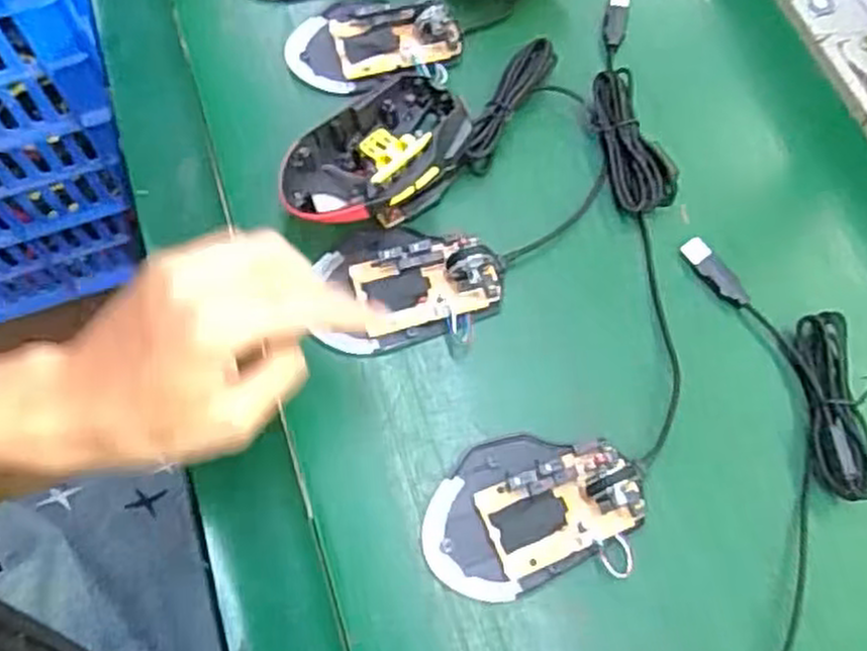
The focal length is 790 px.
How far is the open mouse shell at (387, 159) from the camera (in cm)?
45.9
